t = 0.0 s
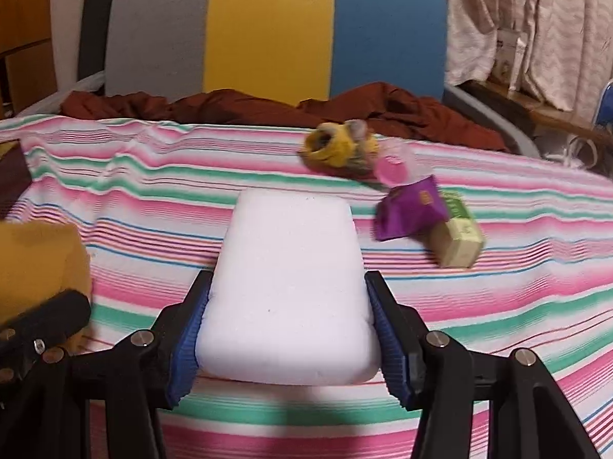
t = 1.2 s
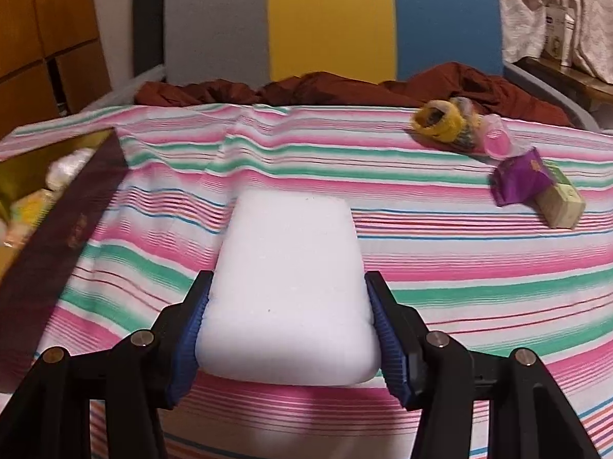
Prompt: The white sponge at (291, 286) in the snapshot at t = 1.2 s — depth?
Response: Estimated at 103 mm.

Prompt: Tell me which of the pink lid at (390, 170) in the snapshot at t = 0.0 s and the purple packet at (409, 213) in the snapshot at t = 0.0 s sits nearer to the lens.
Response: The purple packet is closer to the camera.

